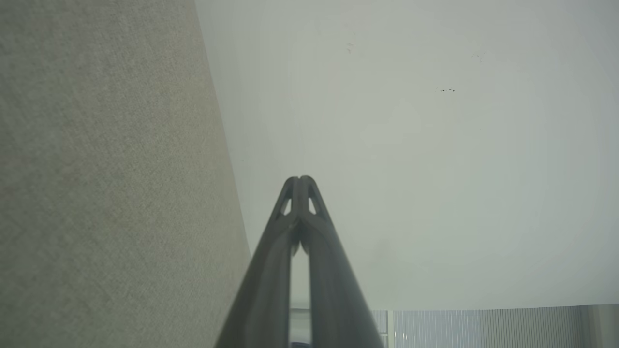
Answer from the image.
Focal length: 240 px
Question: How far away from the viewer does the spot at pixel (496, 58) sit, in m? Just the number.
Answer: 0.545

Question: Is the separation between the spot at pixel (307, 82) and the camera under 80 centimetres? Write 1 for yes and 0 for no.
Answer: 1

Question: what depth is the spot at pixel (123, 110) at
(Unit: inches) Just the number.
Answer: 6.8

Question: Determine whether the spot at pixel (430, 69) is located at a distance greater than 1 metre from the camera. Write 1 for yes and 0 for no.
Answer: 0

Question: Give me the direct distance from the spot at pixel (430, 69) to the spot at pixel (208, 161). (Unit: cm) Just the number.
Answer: 53.9

